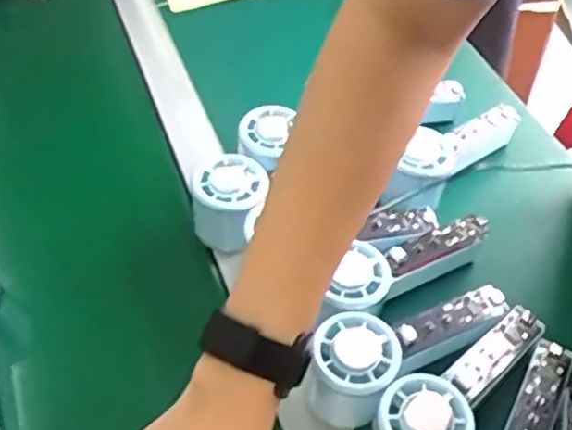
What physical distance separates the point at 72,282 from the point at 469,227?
0.74 m

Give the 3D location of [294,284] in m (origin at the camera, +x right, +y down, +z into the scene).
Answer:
(0.005, 0.034, 0.334)

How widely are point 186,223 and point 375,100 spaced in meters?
0.85

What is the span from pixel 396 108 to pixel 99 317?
90.3cm

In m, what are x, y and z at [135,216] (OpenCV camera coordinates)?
(-0.237, 0.001, 1.071)

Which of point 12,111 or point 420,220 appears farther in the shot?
point 12,111

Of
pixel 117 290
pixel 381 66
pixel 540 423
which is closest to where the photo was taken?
pixel 381 66

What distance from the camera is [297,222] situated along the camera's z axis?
336 millimetres

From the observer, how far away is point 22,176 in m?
0.92

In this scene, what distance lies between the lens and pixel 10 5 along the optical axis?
757 mm

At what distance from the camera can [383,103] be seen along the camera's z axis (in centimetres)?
32.4

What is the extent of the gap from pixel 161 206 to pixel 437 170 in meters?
0.67

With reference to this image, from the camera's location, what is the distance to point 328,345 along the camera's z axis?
16.44 inches

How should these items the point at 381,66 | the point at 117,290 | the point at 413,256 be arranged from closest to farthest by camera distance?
the point at 381,66 < the point at 413,256 < the point at 117,290

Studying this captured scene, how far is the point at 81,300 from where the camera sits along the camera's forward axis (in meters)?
1.09

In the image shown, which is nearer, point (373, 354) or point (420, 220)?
point (373, 354)

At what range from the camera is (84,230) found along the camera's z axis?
3.372ft

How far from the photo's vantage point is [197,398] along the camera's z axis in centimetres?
34.3

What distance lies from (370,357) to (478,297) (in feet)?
0.33

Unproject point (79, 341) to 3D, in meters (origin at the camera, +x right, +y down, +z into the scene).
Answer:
(-0.336, 0.205, 1.119)

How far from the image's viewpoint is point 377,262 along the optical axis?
1.503ft

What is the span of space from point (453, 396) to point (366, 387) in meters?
0.05

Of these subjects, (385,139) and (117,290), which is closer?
(385,139)
